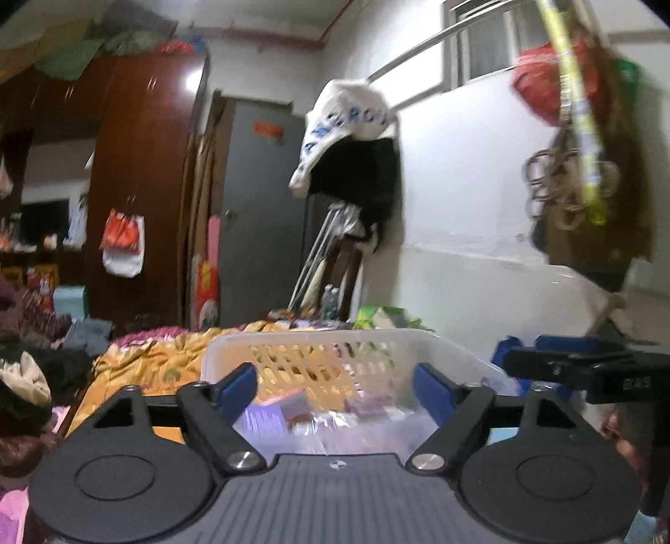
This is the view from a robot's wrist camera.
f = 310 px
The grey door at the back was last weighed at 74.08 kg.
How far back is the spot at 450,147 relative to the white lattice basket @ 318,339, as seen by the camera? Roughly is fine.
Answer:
About 69 centimetres
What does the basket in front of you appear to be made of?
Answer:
It appears to be made of plastic.
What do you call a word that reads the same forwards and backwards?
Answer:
A palindrome
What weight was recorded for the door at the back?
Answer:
The recorded weight of the door is 74.08 kg.
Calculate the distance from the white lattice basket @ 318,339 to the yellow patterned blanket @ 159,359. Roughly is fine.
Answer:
About 88 centimetres
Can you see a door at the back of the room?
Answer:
Yes, there is a grey door at the back of the room.
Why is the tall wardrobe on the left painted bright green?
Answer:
It isn't green; it's dark brown.
